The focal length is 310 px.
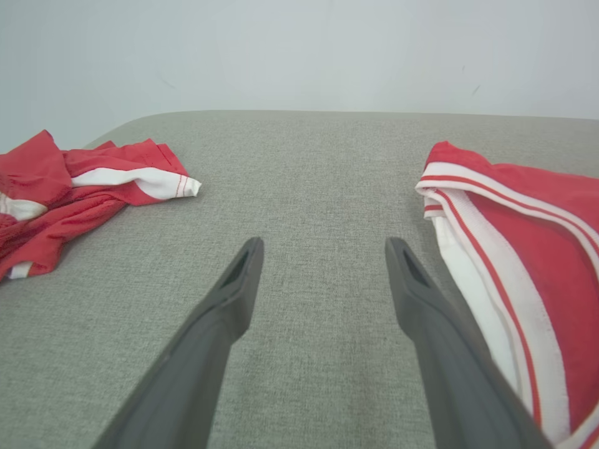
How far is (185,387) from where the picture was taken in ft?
0.201

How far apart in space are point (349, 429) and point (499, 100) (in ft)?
2.059

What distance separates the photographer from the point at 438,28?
0.492 m

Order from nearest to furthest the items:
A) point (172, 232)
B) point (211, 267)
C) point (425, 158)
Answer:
point (211, 267)
point (172, 232)
point (425, 158)

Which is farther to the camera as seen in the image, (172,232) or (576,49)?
(576,49)

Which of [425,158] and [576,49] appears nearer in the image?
[425,158]

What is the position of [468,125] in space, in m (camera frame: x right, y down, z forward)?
(0.204, -0.119, 0.351)

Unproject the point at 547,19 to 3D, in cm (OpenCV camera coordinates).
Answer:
(40.5, -33.9, 45.9)

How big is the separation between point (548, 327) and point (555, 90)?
0.592m

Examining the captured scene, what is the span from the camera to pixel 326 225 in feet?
0.725

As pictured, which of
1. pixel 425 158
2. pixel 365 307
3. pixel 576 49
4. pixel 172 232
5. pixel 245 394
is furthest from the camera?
pixel 576 49

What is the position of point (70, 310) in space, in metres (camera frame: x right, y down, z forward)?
(-0.141, 0.053, 0.190)

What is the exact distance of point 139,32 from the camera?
21.55 inches

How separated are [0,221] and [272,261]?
0.172 metres

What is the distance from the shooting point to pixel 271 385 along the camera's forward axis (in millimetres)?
149

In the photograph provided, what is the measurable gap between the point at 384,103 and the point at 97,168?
485 mm

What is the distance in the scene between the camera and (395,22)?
49.7 centimetres

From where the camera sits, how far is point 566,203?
163mm

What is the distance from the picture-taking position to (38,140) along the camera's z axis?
27.4 centimetres

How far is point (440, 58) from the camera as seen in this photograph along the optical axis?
0.516 meters

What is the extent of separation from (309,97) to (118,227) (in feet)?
1.468

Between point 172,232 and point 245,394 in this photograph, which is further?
point 172,232

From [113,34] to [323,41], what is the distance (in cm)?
37.1
